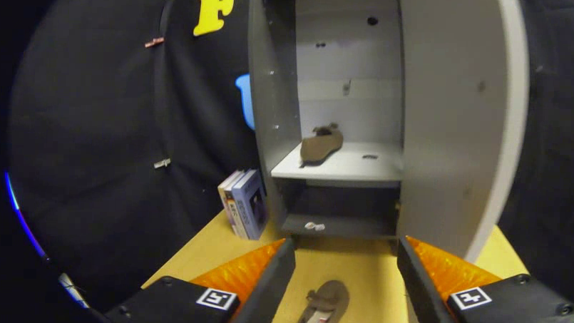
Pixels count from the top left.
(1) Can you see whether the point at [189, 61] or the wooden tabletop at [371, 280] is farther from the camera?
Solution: point at [189, 61]
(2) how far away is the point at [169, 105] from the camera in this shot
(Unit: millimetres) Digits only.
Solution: 1031
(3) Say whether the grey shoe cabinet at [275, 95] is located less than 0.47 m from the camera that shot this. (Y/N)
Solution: N
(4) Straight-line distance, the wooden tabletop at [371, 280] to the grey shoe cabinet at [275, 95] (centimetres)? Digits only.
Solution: 62.5
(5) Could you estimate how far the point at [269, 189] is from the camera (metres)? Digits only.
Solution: 0.612
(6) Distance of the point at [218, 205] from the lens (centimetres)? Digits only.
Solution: 121.8
